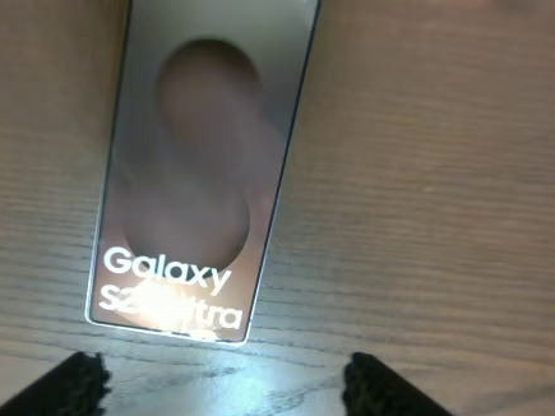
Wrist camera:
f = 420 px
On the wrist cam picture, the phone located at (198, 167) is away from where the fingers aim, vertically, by 0.6 inches up.
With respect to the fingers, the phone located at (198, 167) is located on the left.
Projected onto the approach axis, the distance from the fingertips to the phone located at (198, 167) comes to 4.3 inches.
